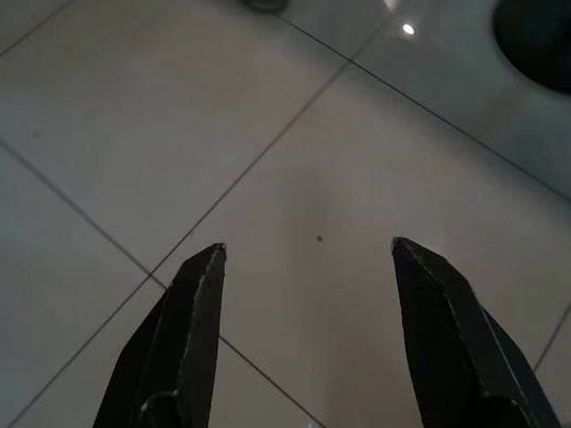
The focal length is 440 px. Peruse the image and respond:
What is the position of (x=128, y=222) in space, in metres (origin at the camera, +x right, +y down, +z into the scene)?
(-0.275, 0.014, 0.767)

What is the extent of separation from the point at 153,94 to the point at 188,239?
30.8 cm

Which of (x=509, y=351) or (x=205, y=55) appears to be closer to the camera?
(x=509, y=351)

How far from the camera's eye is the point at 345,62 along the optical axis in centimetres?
89.2

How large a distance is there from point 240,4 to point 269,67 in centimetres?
17.2

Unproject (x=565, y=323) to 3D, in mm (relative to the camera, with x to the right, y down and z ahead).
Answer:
(468, 182, 749)

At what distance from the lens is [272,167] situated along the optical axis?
2.672 feet

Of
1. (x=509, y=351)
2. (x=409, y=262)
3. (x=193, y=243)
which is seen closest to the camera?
(x=509, y=351)

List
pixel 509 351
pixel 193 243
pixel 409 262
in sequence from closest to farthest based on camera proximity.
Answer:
pixel 509 351 → pixel 409 262 → pixel 193 243

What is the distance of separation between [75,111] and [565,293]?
3.128 ft

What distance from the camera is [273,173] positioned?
81.1 cm

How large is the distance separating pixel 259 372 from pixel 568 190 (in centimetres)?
65.6

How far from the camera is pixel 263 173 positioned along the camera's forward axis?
31.88 inches

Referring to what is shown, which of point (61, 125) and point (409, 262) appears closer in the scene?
point (409, 262)

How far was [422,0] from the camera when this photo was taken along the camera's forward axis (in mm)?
955

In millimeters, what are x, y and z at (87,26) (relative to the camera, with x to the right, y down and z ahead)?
(-413, -392, 896)

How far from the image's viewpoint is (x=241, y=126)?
0.838 m

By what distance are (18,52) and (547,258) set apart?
3.596ft

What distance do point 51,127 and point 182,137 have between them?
25.5 centimetres

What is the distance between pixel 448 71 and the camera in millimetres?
895

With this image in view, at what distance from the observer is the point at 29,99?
842 millimetres

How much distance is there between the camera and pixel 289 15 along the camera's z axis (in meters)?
0.928
